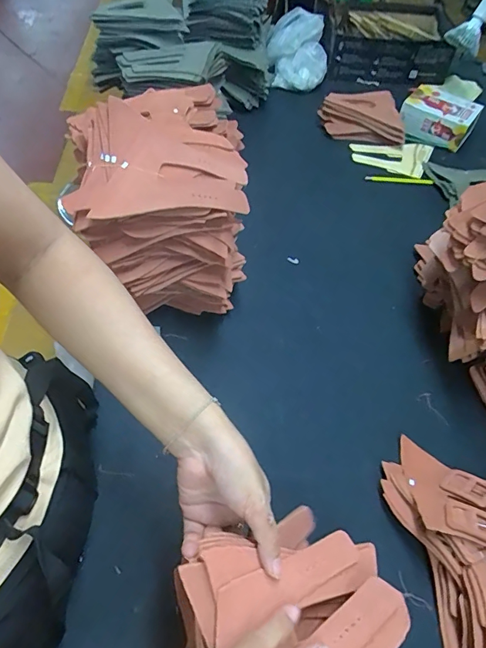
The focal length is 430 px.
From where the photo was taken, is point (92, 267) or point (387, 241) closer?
point (92, 267)

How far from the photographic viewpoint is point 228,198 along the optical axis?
53.3 centimetres

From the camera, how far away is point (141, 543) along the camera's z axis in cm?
48.9

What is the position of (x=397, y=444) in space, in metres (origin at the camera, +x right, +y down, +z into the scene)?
(0.203, 0.158, 0.563)

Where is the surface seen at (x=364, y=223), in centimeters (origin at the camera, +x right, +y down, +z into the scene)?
(25.9, -21.4, 91.5)

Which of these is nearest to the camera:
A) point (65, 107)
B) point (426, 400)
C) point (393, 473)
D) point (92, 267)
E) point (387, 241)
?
point (92, 267)

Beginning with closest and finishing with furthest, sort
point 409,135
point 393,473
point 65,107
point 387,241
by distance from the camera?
point 393,473
point 387,241
point 409,135
point 65,107

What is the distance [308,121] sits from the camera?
1034 mm

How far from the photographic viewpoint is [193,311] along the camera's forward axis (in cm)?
67.2

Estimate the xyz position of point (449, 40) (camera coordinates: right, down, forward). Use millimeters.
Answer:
(506, -695, 1048)

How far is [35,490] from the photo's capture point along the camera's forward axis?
0.344 meters

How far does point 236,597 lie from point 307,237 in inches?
30.06

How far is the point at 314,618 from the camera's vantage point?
37.4 centimetres

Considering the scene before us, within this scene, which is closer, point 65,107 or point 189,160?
point 189,160

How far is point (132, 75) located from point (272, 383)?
0.718 metres

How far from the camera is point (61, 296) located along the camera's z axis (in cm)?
34.5

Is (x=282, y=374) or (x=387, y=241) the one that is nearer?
(x=282, y=374)

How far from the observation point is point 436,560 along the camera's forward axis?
0.464 metres

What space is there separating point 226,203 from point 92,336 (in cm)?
26.1

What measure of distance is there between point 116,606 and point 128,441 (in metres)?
0.181

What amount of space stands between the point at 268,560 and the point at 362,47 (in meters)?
1.188

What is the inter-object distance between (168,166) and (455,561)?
553 millimetres

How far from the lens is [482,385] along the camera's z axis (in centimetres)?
59.9
